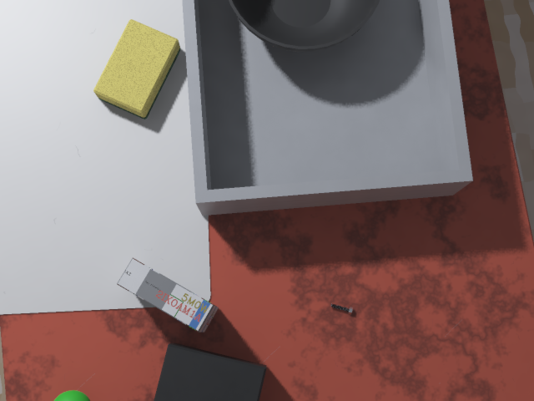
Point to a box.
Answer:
[168, 296]

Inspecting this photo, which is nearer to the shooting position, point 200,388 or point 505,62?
point 200,388

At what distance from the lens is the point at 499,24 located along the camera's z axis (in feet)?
5.307

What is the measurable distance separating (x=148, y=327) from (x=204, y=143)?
7.63 inches

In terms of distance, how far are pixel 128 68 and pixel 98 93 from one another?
0.129ft

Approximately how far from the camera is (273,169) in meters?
0.772

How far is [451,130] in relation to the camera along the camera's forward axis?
714 millimetres

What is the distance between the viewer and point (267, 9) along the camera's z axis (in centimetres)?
79.7

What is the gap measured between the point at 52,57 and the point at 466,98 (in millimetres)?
444

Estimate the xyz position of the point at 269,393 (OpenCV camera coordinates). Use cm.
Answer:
(0.3, 19.1, 73.7)

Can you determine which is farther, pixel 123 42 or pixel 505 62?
pixel 505 62

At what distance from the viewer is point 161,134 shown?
2.562 feet

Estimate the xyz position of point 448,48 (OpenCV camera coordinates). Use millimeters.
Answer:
(175, -146, 720)

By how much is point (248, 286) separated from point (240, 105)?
18.9 centimetres

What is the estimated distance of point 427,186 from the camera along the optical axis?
0.708 m

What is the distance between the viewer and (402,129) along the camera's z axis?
2.559 feet

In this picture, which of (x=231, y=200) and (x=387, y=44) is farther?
(x=387, y=44)

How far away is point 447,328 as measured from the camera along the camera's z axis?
0.749 metres
